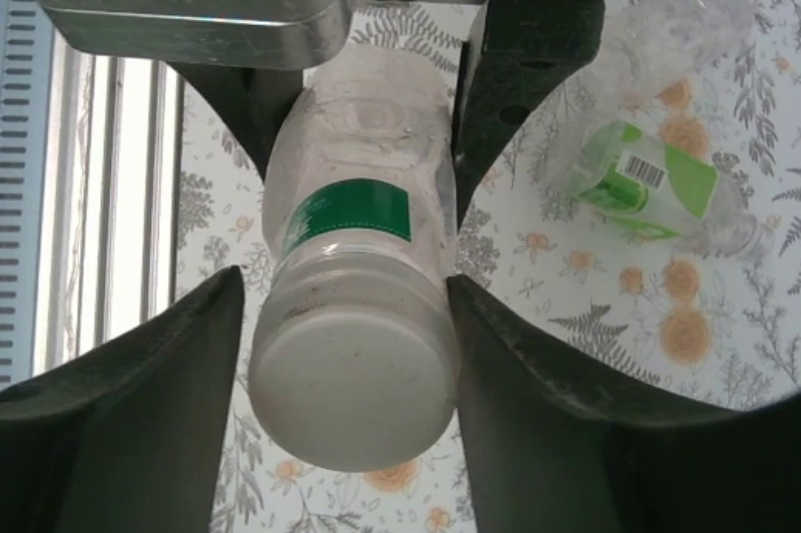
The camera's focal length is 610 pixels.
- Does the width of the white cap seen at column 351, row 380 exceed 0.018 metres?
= Yes.
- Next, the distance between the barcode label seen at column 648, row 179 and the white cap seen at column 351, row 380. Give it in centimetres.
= 35.5
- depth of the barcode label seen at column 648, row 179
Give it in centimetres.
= 39.9
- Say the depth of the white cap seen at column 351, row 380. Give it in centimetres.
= 10.9
